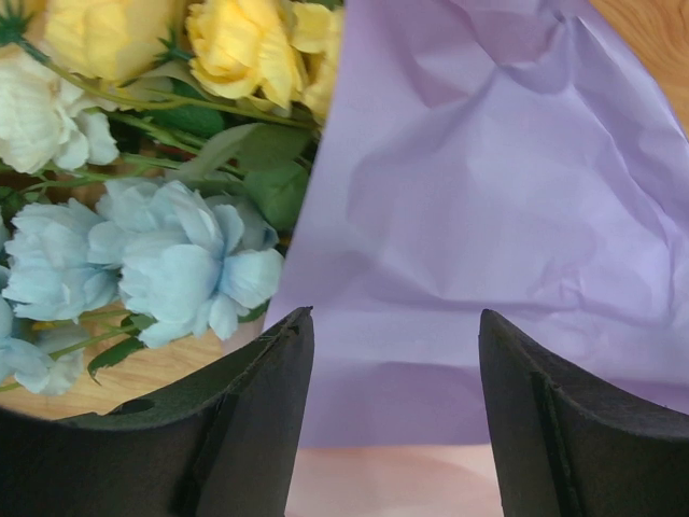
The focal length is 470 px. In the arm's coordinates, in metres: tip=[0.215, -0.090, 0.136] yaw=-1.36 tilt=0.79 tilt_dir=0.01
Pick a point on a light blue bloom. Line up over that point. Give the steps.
Light blue bloom: at (62, 285)
Spot straight below the gripper: (362, 279)
Gap right in the image ≈ -0.123 m
Gap up in the image ≈ 0.002 m
Image right, in the arm's axes = (cos(yaw), sin(yaw)) = (cos(-1.36), sin(-1.36)) = (0.209, -0.978)
Image up, in the arm's axes = (-sin(yaw), cos(yaw)) = (0.978, 0.209)
Move = gap right × image right + gap up × image up = -0.123 × (0.209, -0.978) + 0.002 × (0.978, 0.209) = (-0.024, 0.121) m
Goal = tip + move = (0.215, -0.090) + (-0.024, 0.121) = (0.191, 0.031) m
Length of the move = √((-0.024)² + 0.121²) = 0.123 m
Lined up before moving (within 0.02 m)? 0.123 ≥ 0.02, so no
